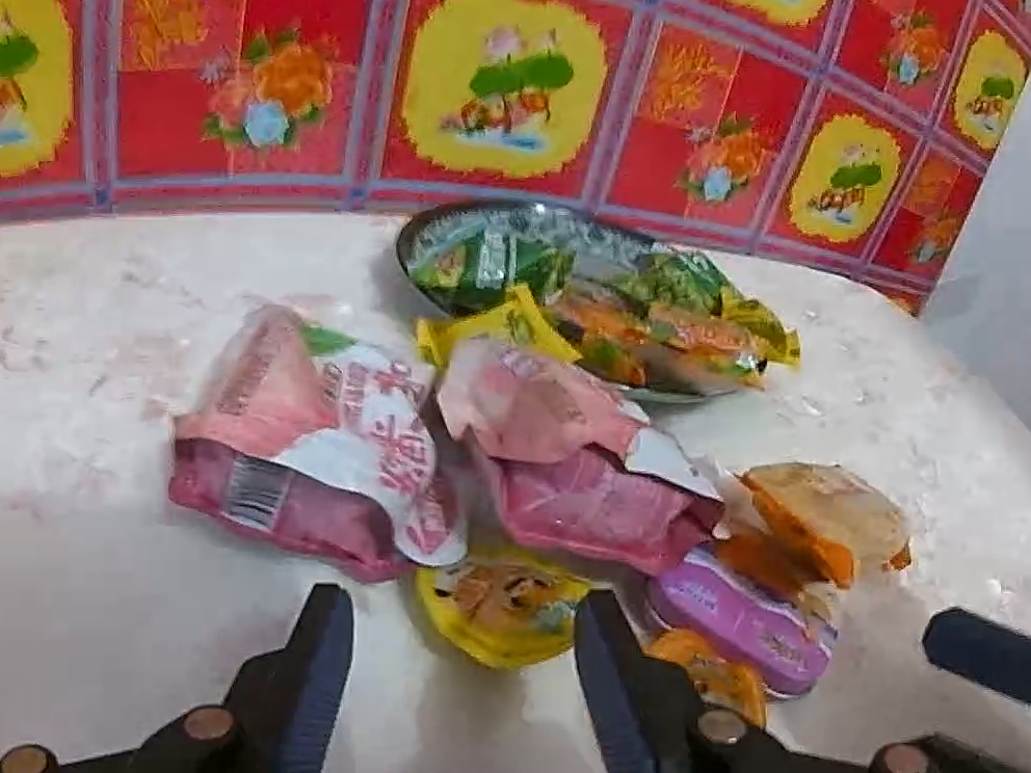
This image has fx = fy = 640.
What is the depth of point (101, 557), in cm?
14.2
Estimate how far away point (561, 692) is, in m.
0.142
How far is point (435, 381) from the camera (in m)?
0.182
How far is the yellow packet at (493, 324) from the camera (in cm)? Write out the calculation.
Real size ~ 4.3 cm
Edges: (415, 328), (548, 322)
Size in the image = sqrt((548 - 415)**2 + (328 - 322)**2) = 133 px
Depth = focal length * real size / size in the image = 640 * 4.3 / 133 = 20.7 cm
